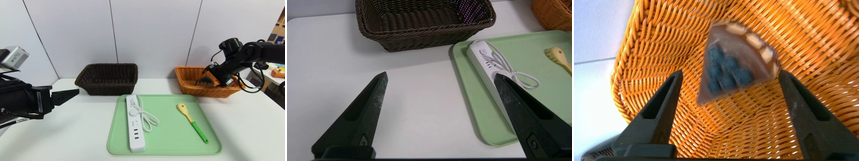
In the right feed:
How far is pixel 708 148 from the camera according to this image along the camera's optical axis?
0.717 ft

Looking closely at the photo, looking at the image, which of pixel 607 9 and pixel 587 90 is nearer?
pixel 607 9

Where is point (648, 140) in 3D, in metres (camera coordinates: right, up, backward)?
(-0.031, -0.026, -0.064)

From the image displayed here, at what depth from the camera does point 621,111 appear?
203mm

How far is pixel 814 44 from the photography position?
13.7 centimetres

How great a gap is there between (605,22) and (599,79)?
88mm

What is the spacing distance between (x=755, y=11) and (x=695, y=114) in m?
0.18

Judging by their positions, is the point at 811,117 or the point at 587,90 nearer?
the point at 811,117

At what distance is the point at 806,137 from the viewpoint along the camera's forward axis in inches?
3.05

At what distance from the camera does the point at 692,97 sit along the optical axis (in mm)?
238

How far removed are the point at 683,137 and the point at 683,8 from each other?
0.18m

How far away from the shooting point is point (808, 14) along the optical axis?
0.436ft

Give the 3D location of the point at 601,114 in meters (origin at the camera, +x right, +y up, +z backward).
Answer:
(-0.206, -0.059, -0.254)

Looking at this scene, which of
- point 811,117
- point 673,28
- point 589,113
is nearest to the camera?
point 811,117

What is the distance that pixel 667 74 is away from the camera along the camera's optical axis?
0.23 metres

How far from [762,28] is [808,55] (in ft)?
0.18

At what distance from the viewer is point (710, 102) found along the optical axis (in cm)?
22.1

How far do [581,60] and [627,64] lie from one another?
0.137 feet

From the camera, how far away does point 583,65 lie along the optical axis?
0.15 metres

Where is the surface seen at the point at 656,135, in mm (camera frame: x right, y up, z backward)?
(-30, -26, -70)

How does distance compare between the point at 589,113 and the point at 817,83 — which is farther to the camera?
the point at 589,113

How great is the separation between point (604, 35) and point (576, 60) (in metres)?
0.04

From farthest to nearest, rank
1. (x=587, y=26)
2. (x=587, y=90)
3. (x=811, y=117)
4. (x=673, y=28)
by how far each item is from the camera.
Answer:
(x=587, y=90), (x=673, y=28), (x=587, y=26), (x=811, y=117)
